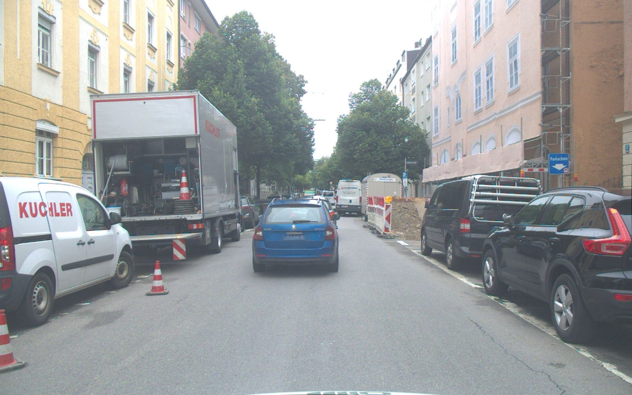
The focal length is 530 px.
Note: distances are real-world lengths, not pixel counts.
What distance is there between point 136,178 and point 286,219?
4588 mm

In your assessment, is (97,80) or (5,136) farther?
(97,80)

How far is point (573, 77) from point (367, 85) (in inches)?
1175

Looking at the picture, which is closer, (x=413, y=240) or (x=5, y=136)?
(x=5, y=136)

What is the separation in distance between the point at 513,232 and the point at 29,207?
21.1 ft

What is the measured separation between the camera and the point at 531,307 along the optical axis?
750 cm

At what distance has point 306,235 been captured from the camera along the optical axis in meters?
10.0

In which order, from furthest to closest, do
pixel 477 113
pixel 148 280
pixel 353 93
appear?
pixel 353 93 > pixel 477 113 > pixel 148 280

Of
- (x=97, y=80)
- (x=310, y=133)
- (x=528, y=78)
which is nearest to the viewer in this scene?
(x=528, y=78)

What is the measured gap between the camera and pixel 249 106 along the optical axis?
29.0 m

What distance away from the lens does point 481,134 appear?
27318 millimetres

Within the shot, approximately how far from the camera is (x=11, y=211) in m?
6.10

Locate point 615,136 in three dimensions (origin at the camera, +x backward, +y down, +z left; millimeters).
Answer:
(-19950, -2081, -11049)

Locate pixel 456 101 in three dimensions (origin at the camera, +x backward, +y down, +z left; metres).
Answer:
(-32.43, -5.37, -8.23)

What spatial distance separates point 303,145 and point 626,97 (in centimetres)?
2910

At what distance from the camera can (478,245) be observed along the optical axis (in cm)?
1084

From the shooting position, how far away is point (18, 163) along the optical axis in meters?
17.1

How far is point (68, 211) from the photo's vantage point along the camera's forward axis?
7.36 metres

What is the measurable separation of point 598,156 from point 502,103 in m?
5.37

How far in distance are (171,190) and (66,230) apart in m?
7.49

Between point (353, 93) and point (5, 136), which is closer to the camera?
point (5, 136)

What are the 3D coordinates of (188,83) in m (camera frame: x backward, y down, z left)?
(-31.11, -6.19, 7.77)

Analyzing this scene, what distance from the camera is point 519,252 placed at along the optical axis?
7508 millimetres
